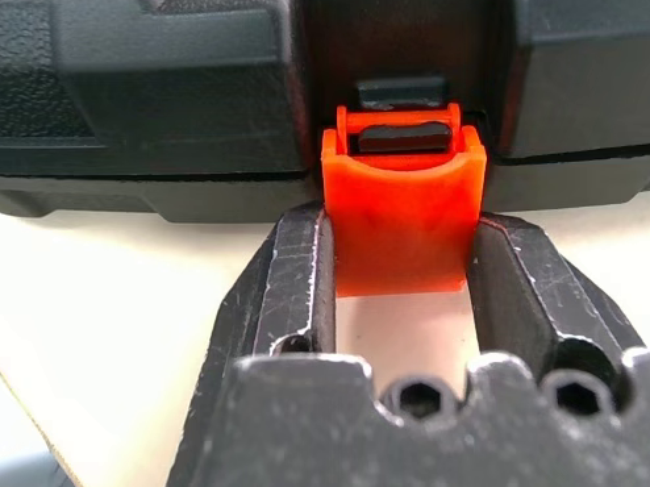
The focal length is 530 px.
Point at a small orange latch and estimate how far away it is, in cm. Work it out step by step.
Location: (401, 209)
Opposite edges: (325, 202), (480, 196)
Apparent size = √((480 - 325)² + (202 - 196)²) = 155 px
Actual size ≈ 2.6 cm
Distance from the camera = focal length · actual size / apparent size = 530 · 2.6 / 155 = 8.9 cm
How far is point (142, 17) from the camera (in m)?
0.08
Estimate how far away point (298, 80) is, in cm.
8.3
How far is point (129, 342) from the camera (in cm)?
11.8
